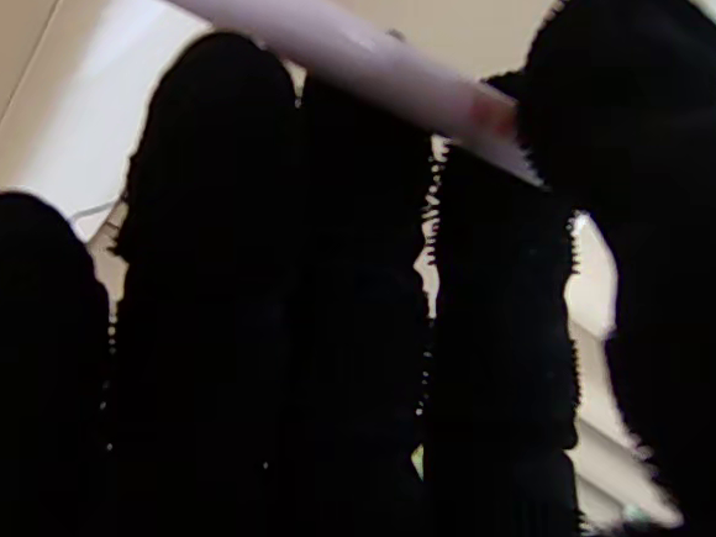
From where this photo was taken, how far away is the surface at [584, 180]? I need it in millimeters. Answer in JSON.

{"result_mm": 73}

quick q: the surface at [463, 132] under 70 mm from the cam? Answer in JSON.

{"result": false}

Is the surface at [503, 531] more remote from the camera than the surface at [619, 149]? Answer in JSON.

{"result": true}

What depth does the camera see the surface at [500, 393] at? I need it in millimeters. Answer in JSON.

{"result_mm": 105}

Depth estimate for the surface at [325, 21], please. I need it in millimeters. Answer in JSON.

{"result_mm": 89}

From where this photo was taken, how far away is the surface at [247, 33]? I need it in millimeters. Answer in JSON.

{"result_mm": 87}

